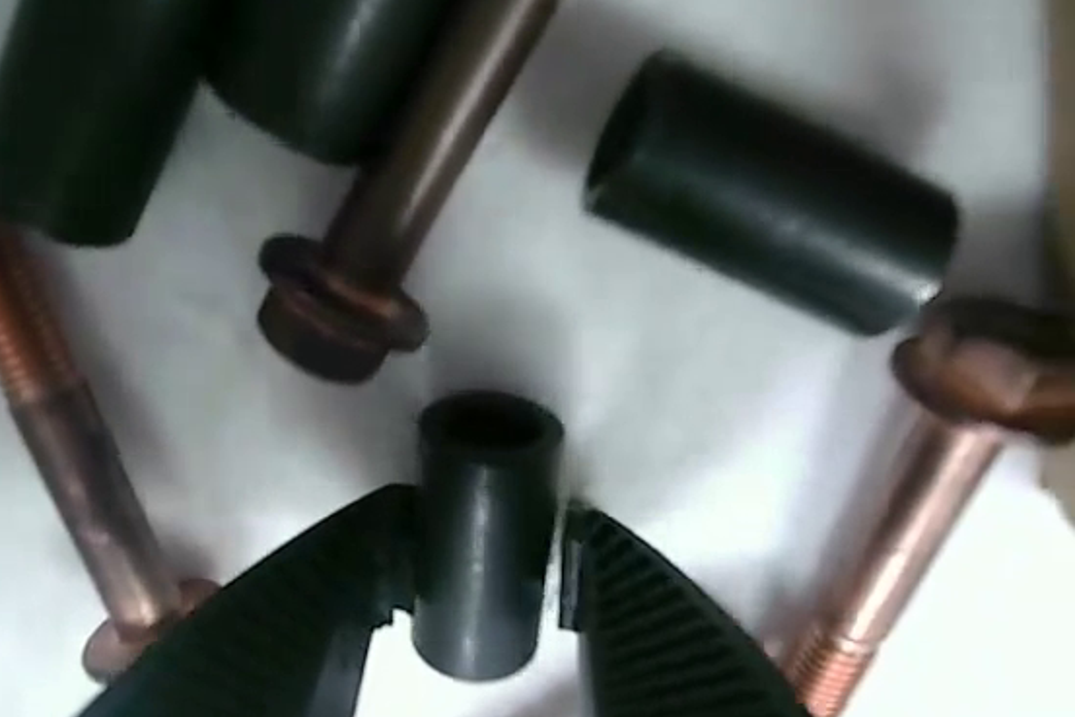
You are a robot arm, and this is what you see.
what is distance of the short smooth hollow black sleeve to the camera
That's 11.5 centimeters.
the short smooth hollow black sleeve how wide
1.8 centimeters wide.
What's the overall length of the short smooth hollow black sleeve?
That's around 4.2 centimeters.
